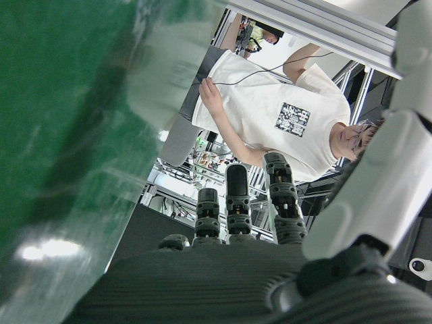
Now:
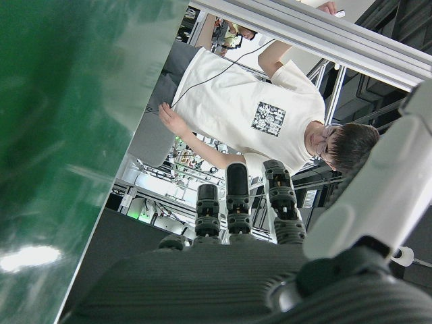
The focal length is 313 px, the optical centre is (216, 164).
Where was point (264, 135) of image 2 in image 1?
[287, 135]
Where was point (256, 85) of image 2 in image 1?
[280, 86]
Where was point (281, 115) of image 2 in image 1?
[305, 116]
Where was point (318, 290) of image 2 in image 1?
on the gripper
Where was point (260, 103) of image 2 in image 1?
[284, 104]
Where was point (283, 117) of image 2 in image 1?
[308, 118]
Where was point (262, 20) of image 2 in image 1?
[290, 20]
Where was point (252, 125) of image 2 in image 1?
[276, 125]
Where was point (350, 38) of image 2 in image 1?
[377, 39]
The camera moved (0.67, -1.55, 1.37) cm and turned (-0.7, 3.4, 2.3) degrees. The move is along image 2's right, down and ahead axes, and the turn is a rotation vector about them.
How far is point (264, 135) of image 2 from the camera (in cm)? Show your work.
Match in image 1: (287, 135)
Lens distortion: small
Corrected for the turn = (287, 135) rotated by (0.7, -3.4, -2.3) degrees = (267, 129)
Shift in y = 129 - 135 = -6 px, too small to triangulate
Estimated depth ~ 130.6 cm
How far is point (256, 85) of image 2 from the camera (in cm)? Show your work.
Match in image 1: (280, 86)
Lens distortion: small
Corrected for the turn = (280, 86) rotated by (0.7, -3.4, -2.3) degrees = (258, 81)
Shift in y = 81 - 85 = -4 px, too small to triangulate
Estimated depth ~ 129.6 cm
